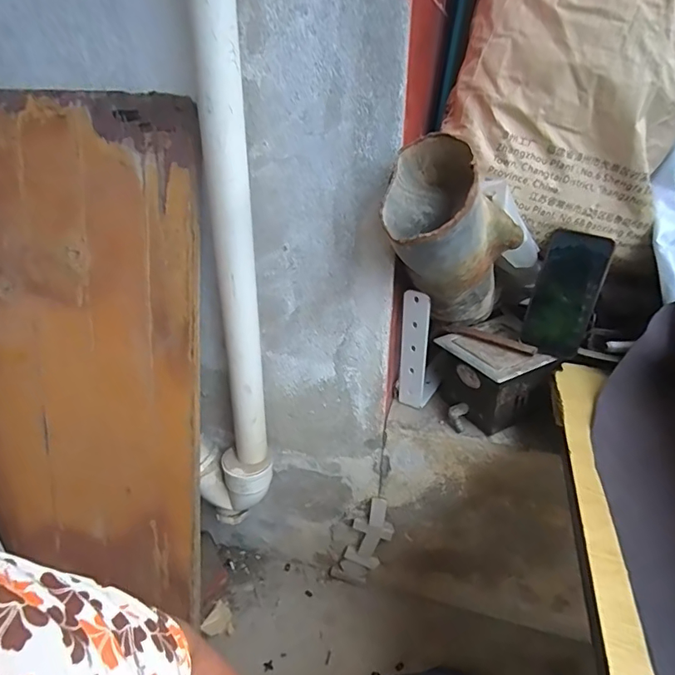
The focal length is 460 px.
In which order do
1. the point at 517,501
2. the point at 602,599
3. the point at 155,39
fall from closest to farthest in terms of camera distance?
the point at 602,599 < the point at 155,39 < the point at 517,501

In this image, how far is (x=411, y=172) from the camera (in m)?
0.513

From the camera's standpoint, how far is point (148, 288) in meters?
0.604

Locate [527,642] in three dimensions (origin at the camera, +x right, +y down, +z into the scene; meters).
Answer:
(0.334, 0.537, 0.814)

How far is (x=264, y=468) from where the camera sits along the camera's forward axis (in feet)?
2.463

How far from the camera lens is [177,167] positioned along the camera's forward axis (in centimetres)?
55.3

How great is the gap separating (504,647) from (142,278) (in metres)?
0.852

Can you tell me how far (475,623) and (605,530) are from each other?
20.84 inches

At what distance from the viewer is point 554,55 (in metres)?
0.557

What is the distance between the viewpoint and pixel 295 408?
2.416 ft

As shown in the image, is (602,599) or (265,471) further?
(265,471)

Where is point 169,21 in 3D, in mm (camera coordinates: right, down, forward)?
(-178, -334, 490)

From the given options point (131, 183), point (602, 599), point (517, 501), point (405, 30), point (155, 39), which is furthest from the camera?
point (517, 501)

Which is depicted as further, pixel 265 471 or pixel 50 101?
pixel 265 471

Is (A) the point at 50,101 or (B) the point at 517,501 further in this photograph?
(B) the point at 517,501

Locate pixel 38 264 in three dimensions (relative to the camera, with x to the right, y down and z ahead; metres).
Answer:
(-0.412, -0.100, 0.639)

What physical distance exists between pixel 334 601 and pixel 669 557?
641 mm

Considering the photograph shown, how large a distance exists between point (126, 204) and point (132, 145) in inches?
2.75

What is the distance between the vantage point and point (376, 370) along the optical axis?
664mm

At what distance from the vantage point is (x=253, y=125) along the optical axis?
549mm

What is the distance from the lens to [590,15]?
21.22 inches

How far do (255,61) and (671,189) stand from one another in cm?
56.9

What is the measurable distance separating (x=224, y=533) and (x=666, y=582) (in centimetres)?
77.9
